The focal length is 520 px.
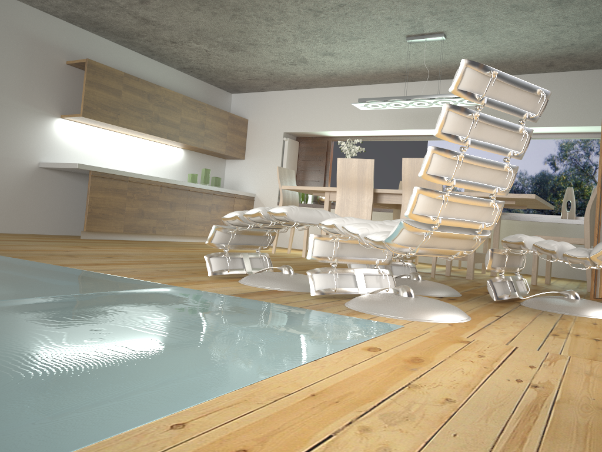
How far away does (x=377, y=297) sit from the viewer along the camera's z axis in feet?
7.41

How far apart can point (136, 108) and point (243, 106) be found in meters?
2.42

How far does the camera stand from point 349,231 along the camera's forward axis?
225 centimetres

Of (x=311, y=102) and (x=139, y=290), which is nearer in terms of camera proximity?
(x=139, y=290)

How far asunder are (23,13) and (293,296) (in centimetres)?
493

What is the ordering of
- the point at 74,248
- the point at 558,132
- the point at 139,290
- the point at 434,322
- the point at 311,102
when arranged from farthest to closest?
the point at 311,102, the point at 558,132, the point at 74,248, the point at 139,290, the point at 434,322

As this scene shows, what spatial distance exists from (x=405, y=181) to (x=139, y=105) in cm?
366

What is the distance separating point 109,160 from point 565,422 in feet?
21.1

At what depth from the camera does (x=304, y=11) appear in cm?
514

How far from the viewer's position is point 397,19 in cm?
513

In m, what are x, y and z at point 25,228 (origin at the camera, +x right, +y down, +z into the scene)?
(-3.01, 0.19, 5.70)

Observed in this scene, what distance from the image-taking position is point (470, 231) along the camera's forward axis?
221 centimetres

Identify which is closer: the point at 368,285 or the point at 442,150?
the point at 442,150

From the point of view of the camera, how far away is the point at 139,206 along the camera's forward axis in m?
6.26

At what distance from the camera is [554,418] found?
1009 mm

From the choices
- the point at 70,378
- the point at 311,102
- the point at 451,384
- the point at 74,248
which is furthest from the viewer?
the point at 311,102

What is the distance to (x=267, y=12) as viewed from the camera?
5227 millimetres

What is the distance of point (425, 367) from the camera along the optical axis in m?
1.32

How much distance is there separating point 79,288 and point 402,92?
5920 mm

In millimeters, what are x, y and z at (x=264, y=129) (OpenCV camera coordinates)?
(-577, -1285, 8320)

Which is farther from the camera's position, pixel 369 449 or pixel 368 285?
pixel 368 285

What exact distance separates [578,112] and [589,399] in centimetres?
583

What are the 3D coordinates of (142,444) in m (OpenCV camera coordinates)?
(-0.23, 0.33, 0.74)
